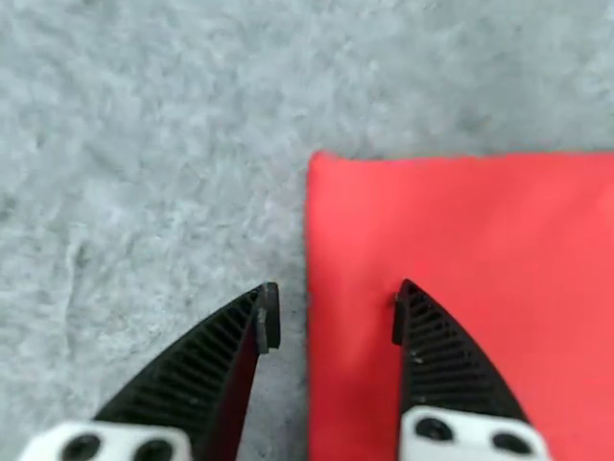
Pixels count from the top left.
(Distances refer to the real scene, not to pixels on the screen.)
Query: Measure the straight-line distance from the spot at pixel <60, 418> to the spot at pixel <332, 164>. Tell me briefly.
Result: Close to 11.5 cm.
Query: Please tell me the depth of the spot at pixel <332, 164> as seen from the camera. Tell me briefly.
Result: I'd estimate 13.9 cm.
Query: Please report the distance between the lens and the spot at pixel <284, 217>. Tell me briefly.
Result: I'd say 13.9 cm.
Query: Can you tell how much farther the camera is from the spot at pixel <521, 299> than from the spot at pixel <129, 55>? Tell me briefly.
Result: The gap is 3.1 cm.
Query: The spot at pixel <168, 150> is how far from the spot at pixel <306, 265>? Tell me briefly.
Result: Just about 5.6 cm.
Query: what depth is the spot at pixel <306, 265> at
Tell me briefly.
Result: Approximately 14.3 cm.
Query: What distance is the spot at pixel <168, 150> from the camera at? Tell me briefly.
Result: About 12.8 cm from the camera.
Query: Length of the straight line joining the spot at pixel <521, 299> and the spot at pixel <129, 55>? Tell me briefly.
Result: That's roughly 14.7 cm.
